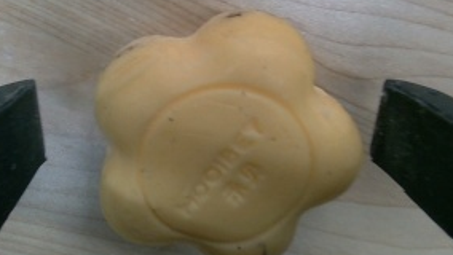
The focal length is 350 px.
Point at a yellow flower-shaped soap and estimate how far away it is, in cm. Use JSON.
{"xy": [236, 149], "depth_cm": 7.1}
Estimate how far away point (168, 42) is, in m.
0.069
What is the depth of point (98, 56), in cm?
9.8
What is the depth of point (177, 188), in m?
0.073
